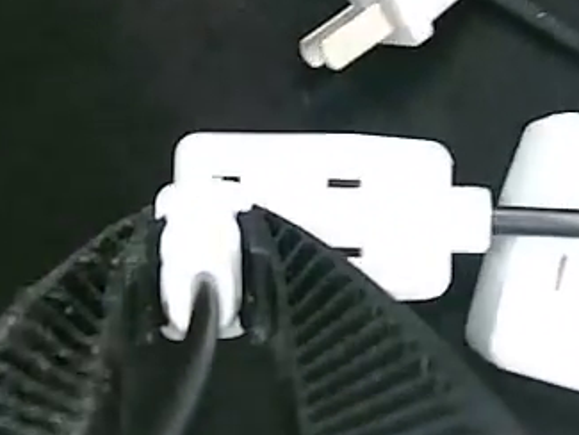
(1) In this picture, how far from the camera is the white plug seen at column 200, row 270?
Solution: 5.0 inches
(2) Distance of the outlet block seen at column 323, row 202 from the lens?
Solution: 5.4 inches
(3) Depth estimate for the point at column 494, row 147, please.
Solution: 6.6 inches
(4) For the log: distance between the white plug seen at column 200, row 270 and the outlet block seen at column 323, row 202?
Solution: 1.0 inches
